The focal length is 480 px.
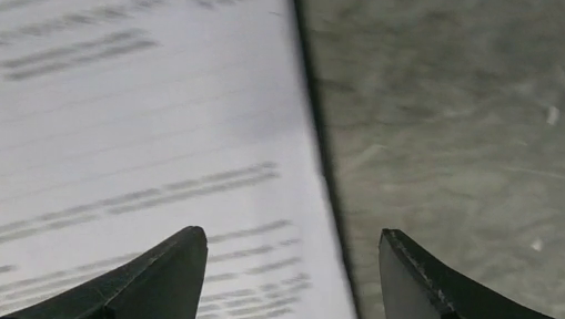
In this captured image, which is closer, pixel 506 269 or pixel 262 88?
pixel 262 88

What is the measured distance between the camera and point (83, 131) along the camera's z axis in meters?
0.22

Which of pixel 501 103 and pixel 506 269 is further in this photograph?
pixel 506 269

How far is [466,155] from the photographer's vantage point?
0.735ft

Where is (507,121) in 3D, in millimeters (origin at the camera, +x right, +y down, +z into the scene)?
(105, -18, 219)

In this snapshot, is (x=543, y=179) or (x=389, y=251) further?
(x=543, y=179)

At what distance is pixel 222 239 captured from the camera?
0.767ft

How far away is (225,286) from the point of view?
0.789 feet

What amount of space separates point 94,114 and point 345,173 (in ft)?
0.38

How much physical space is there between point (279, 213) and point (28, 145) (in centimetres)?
11.7

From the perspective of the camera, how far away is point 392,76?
215 millimetres

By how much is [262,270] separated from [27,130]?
4.93 inches

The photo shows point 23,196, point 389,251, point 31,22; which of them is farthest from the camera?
point 23,196

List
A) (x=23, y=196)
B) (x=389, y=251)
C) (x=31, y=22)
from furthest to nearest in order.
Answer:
1. (x=23, y=196)
2. (x=31, y=22)
3. (x=389, y=251)

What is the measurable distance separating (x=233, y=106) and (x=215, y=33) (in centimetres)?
3.2

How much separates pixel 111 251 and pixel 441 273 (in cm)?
17.9

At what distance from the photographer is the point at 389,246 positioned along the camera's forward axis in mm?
127

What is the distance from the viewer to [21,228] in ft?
0.76

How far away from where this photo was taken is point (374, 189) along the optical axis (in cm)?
22.9

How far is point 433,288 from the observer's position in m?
0.09

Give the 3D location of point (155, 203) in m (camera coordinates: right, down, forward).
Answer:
(-0.059, 0.021, 0.229)

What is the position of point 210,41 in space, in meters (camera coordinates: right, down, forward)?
(-0.030, -0.050, 0.210)

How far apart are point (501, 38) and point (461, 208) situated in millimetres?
82
